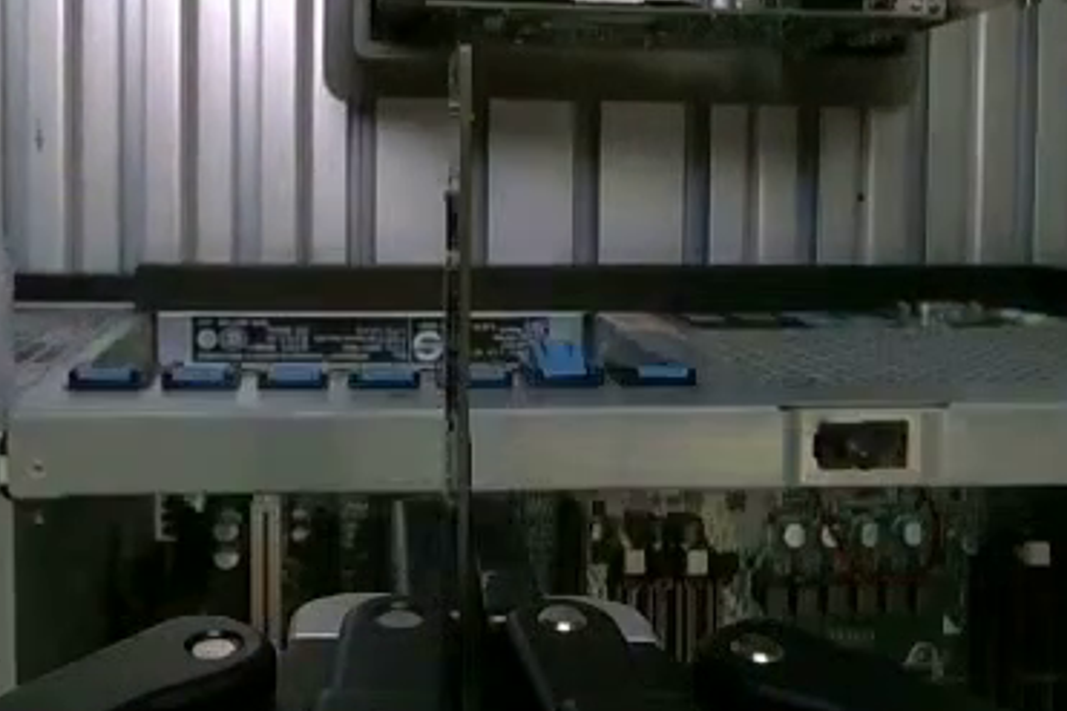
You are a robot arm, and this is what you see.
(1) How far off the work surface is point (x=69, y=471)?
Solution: 0.168 m
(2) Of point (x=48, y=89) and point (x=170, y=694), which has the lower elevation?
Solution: point (x=48, y=89)
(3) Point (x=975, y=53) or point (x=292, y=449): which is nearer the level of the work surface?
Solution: point (x=975, y=53)
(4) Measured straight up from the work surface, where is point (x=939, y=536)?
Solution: 0.019 m
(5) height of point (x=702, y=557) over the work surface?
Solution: 0.035 m
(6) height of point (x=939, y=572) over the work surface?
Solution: 0.019 m
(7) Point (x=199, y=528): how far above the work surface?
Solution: 0.022 m
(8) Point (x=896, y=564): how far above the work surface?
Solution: 0.019 m
